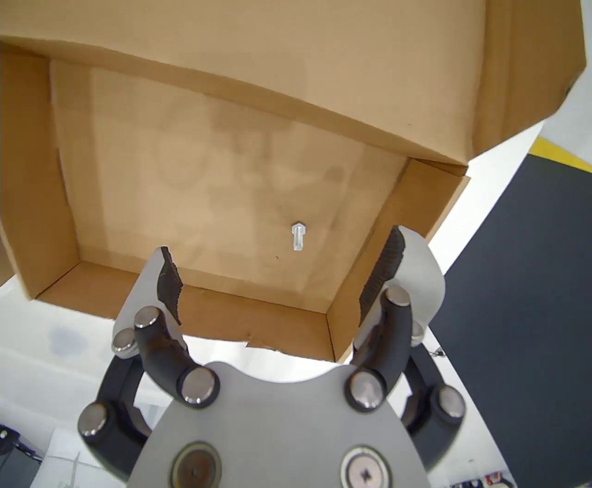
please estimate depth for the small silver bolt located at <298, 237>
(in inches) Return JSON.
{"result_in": 8.4}

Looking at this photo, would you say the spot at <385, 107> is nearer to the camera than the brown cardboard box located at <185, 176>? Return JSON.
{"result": true}

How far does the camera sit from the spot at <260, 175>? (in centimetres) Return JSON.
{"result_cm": 19.8}

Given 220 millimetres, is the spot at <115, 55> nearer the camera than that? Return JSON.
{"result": true}

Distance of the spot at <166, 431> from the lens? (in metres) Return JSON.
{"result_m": 0.050}

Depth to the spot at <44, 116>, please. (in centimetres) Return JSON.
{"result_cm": 17.0}

